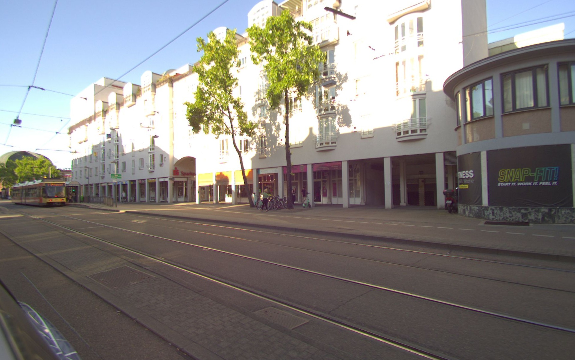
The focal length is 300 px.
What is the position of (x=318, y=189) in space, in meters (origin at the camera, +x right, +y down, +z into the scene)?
(3.67, 1.10, 31.29)

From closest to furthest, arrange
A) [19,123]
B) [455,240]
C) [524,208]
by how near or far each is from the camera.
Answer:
1. [455,240]
2. [524,208]
3. [19,123]

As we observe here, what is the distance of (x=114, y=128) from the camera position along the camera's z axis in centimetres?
5151

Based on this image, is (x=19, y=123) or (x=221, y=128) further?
(x=221, y=128)

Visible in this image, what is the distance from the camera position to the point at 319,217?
18.2 metres

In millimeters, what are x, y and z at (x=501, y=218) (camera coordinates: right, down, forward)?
(9051, 1590, 12374)

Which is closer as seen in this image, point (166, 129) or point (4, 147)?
point (4, 147)

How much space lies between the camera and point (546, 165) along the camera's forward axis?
37.5ft

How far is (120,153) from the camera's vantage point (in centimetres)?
5099

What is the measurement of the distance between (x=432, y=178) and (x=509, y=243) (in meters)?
18.7

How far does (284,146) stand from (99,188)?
2384 inches

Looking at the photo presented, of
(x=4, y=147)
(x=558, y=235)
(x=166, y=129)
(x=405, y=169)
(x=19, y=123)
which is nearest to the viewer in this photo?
(x=558, y=235)

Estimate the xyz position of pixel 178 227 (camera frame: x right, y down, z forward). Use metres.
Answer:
(-4.96, 2.22, 14.11)

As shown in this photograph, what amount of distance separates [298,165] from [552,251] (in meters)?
19.8

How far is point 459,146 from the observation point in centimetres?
1488

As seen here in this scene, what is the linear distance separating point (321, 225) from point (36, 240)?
10463 millimetres

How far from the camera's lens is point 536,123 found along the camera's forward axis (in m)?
11.6

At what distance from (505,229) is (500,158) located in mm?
3091

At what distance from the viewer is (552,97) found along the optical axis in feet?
37.3

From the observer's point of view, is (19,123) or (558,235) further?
(19,123)

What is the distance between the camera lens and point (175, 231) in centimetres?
1265

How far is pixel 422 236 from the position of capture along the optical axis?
29.4 ft

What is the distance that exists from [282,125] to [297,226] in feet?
53.1
